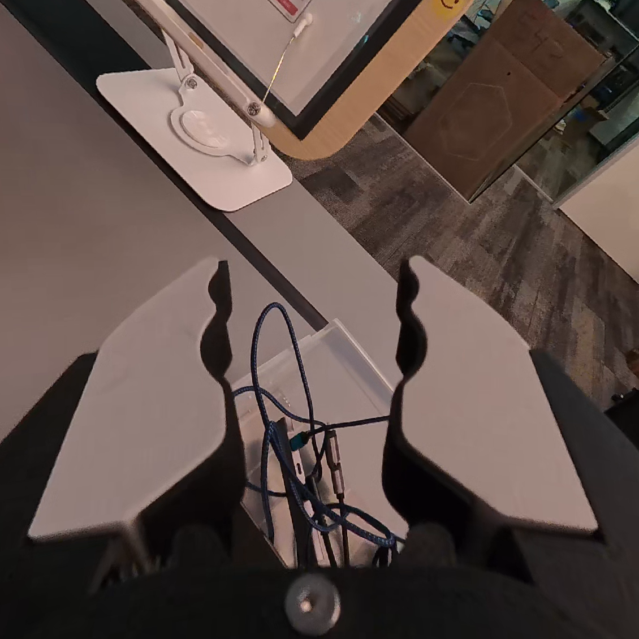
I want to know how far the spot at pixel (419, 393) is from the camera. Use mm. 84 mm
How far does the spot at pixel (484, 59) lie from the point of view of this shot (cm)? 231.1 cm
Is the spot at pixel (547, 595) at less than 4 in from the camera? Yes
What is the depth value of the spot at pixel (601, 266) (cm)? 344.7 cm
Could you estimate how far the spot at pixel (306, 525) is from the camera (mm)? 349 mm
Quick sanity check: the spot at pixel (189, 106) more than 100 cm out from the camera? No
